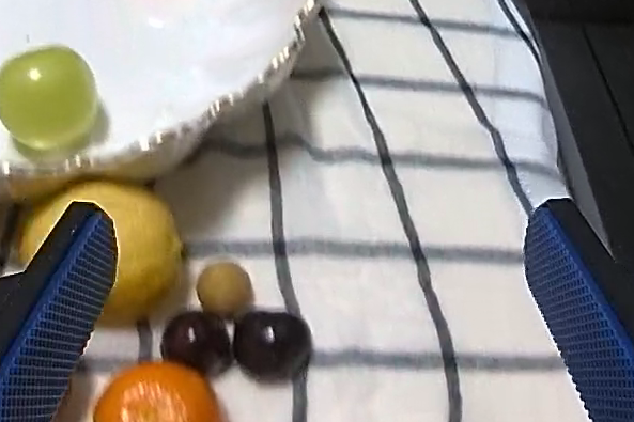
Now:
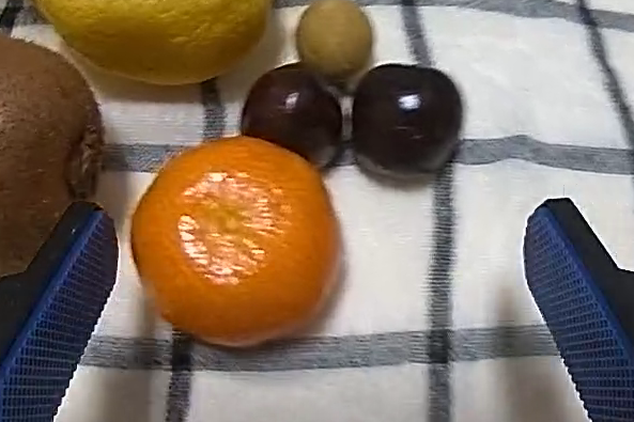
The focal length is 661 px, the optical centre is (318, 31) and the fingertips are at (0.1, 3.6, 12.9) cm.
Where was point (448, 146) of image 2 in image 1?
[301, 359]
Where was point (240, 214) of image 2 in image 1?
[158, 409]
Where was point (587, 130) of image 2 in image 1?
[409, 340]
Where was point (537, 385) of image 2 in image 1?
out of view
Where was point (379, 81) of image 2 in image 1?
[250, 321]
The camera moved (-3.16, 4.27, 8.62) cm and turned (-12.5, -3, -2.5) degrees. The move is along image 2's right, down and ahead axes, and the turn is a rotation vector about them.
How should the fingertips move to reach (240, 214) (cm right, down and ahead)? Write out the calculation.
In image 1: (158, 409)
Lens distortion: too large to triangulate
Depth by eye ≈ 12.7 cm
Right of the camera = (x − centre x) × depth / focal length = (240 − 318) × 12.7 / 661 = -1.5 cm
Down from the camera = (y − centre y) × depth / focal length = (214 − 31) × 12.7 / 661 = 3.5 cm
Offset = (right, down, depth) − fingertips = (-1.5, 3.5, 12.7) − (0.1, 3.6, 12.9) = (-1.6, -0.1, -0.2) cm
Between the fingers? yes
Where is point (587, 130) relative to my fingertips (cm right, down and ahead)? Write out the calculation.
In image 1: (409, 340)
Lens distortion: large, but it mostly cancels out here
Corrected for the turn = (409, 340) rotated by (12.5, 3, 2.5) degrees = (427, 184)
Parallax in x = 427 − 587 = -160 px
Pixels from centre = 427 − 318 = 109 px
Depth = (focal length × move right − pixels from centre × move ahead) / parallax = (661 × (-3.16) − 109 × 8.62) / (-160) = (-2088.76 − 939.58) / (-160) = -3028.34 / (-160) = 18.9 cm
Right of the camera ≈ 8.2 cm
Down from the camera ≈ 3.0 cm
Offset = (right, down, depth) − fingertips = (8.2, 3.0, 18.9) − (0.1, 3.6, 12.9) = (8.1, -0.6, 6.0) cm
Between the fingers? no
